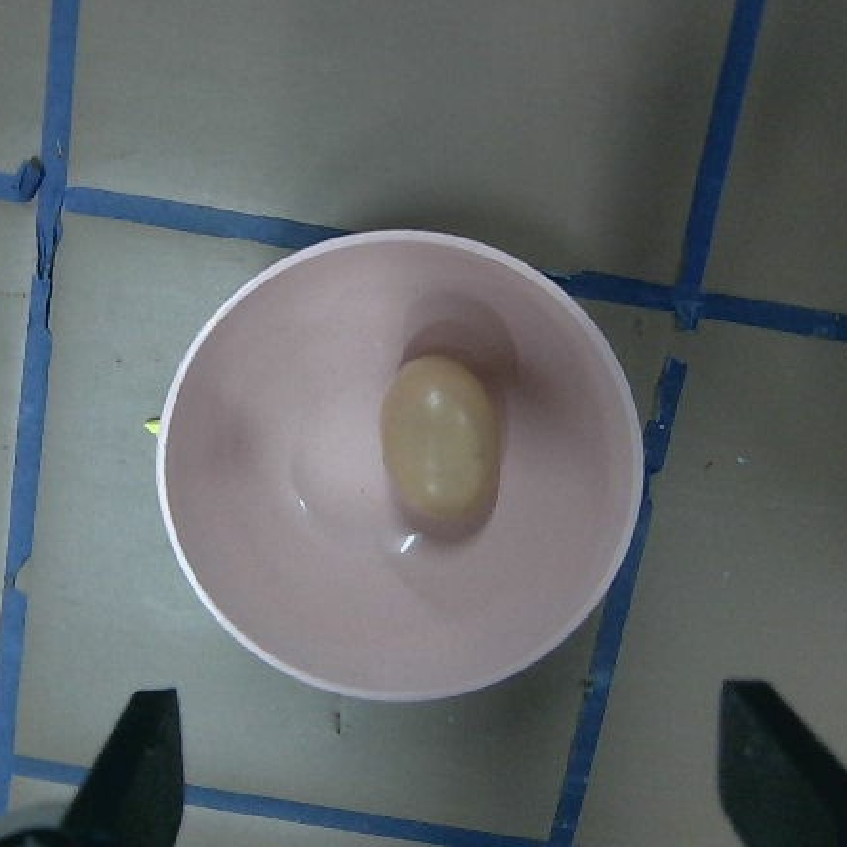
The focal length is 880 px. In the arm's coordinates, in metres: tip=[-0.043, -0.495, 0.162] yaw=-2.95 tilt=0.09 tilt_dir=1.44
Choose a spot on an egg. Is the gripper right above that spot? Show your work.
Egg: pixel (439, 422)
Going straight down, the gripper lands at: (424, 486)
Error right in the image ≈ 0.005 m
Error up in the image ≈ 0.021 m
Image right, in the arm's axes = (cos(yaw), sin(yaw)) = (cos(-2.95), sin(-2.95)) = (-0.982, -0.190)
Image up, in the arm's axes = (-sin(yaw), cos(yaw)) = (0.190, -0.982)
Move = error right * image right + error up * image up = 0.005 * (-0.982, -0.190) + 0.021 * (0.190, -0.982) = (-0.001, -0.022) m
New position = tip + move = (-0.043, -0.495) + (-0.001, -0.022) = (-0.044, -0.517) m
Distance to move = sqrt((-0.001)^2 + (-0.022)^2) = 0.022 m
Lined up (within 0.02 m)? 0.022 >= 0.02, so no
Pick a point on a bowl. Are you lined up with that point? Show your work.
Bowl: pixel (376, 603)
Going straight down, the gripper lands at: (424, 486)
Error right in the image ≈ -0.018 m
Error up in the image ≈ -0.049 m
Image right, in the arm's axes = (cos(yaw), sin(yaw)) = (cos(-2.95), sin(-2.95)) = (-0.982, -0.190)
Image up, in the arm's axes = (-sin(yaw), cos(yaw)) = (0.190, -0.982)
Move = error right * image right + error up * image up = -0.018 * (-0.982, -0.190) + (-0.049) * (0.190, -0.982) = (0.008, 0.052) m
New position = tip + move = (-0.043, -0.495) + (0.008, 0.052) = (-0.035, -0.443) m
Distance to move = sqrt(0.008^2 + 0.052^2) = 0.053 m
Lined up (within 0.02 m)? 0.053 >= 0.02, so no
